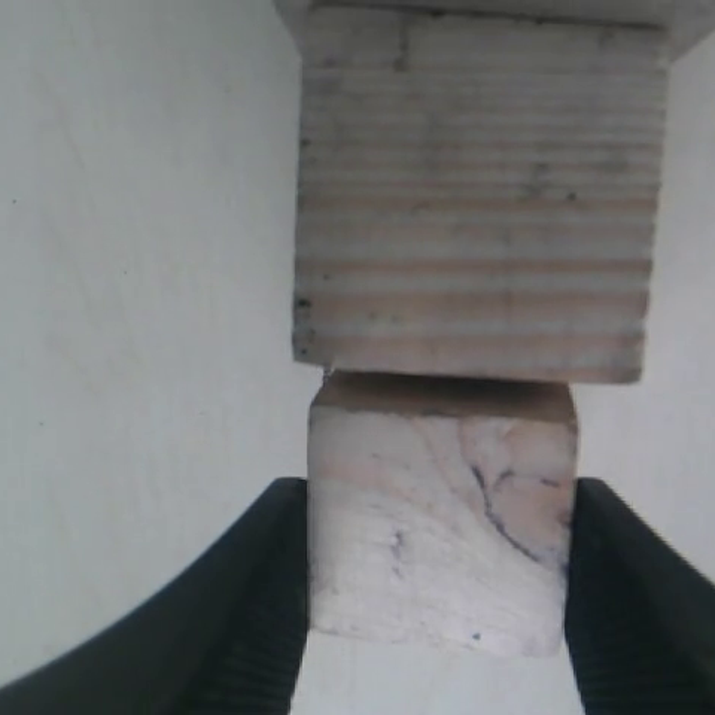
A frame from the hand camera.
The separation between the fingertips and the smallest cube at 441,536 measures 3 cm.
